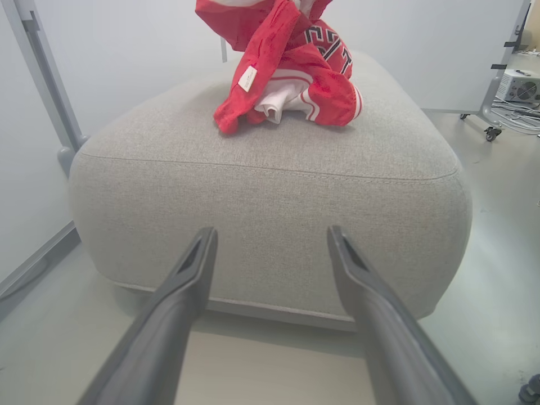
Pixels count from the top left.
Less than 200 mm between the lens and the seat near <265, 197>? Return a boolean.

false

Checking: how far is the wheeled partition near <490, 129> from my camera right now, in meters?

The camera is 1.20 m from the wheeled partition near <490, 129>.

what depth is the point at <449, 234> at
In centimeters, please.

30 cm.

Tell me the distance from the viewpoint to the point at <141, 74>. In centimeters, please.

It's roughly 87 cm from the lens.

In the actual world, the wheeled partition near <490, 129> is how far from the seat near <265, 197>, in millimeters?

Approximately 1378 mm.

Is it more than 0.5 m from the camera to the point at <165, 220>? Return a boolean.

false

